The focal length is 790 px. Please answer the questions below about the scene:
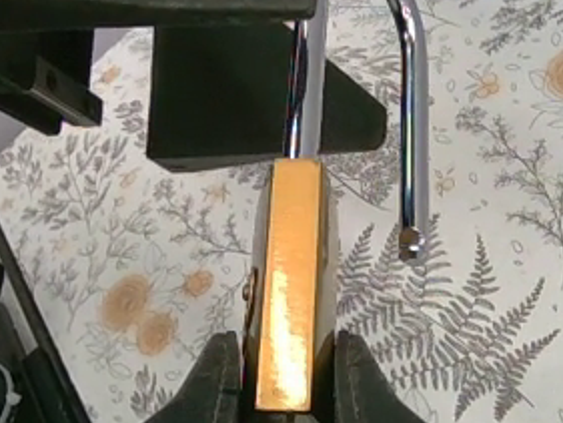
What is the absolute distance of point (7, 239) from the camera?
2.003 ft

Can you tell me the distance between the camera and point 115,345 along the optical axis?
48.5cm

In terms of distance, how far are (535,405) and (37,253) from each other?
0.384 m

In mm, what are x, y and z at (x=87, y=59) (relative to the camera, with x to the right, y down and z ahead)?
(-61, -47, 251)

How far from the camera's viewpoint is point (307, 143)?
0.475 ft

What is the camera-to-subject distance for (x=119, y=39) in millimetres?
694

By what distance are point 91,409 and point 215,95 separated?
11.06 inches

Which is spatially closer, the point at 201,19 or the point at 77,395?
the point at 201,19

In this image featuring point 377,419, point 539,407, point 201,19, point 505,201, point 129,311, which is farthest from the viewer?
point 129,311

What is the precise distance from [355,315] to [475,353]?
70 millimetres

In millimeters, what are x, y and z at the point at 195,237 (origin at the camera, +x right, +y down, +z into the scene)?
(-54, 17, 501)

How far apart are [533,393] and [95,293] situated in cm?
29.8

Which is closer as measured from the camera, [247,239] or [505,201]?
[505,201]

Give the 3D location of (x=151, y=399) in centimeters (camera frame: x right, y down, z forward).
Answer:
(-7.4, 10.7, 44.5)

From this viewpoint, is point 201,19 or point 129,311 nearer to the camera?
point 201,19

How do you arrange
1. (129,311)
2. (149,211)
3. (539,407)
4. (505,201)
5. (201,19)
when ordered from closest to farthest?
(201,19)
(539,407)
(505,201)
(129,311)
(149,211)

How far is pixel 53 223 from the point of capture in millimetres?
591

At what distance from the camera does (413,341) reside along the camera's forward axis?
38.1 centimetres

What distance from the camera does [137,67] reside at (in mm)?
650

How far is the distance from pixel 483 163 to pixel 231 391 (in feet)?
1.093

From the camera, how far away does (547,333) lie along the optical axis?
34.8 centimetres

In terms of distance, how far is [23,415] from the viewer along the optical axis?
1.584ft

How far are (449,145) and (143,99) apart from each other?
0.903ft
